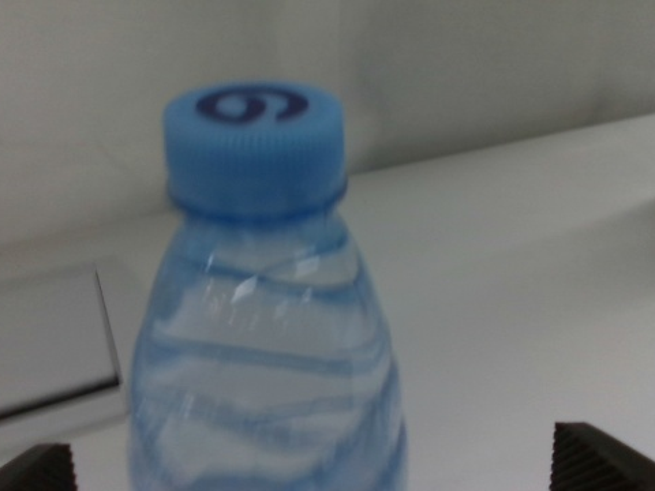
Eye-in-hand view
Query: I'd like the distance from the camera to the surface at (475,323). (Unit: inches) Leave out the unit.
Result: 11.9
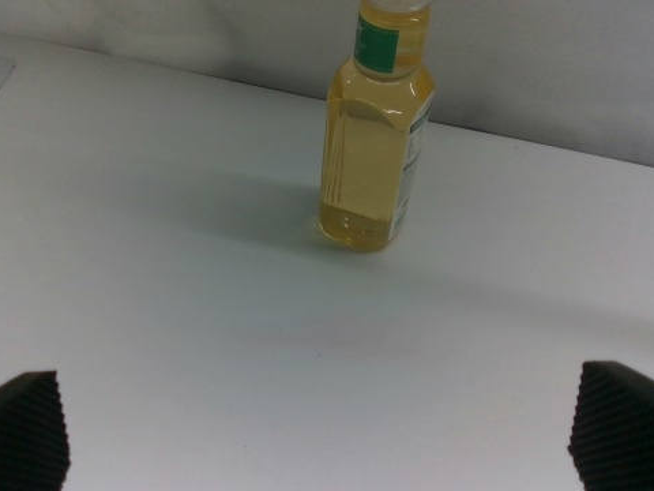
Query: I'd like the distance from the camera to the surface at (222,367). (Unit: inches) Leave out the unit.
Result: 15.2
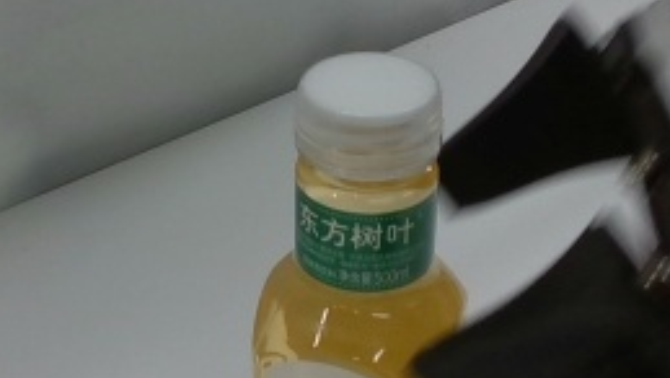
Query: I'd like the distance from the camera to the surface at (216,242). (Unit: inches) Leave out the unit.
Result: 20.9
